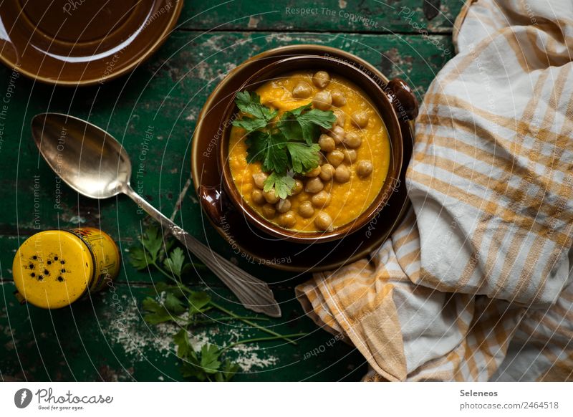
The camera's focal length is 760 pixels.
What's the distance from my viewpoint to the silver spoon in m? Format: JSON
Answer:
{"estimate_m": 0.525}
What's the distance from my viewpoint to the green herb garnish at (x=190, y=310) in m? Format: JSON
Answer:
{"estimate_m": 0.527}
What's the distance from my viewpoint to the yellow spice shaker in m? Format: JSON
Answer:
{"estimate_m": 0.481}
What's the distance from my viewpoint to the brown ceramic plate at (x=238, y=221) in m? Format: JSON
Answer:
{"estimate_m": 0.503}
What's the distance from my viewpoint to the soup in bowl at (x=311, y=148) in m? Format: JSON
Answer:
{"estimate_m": 0.475}
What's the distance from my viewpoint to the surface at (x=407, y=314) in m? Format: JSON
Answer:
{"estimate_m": 0.490}
